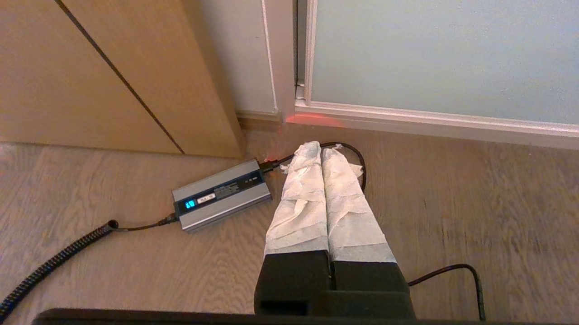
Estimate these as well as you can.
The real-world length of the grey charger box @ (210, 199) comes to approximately 8.3 inches.
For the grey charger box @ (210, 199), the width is 4.0 inches.
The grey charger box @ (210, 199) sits 26.1 inches from the camera.
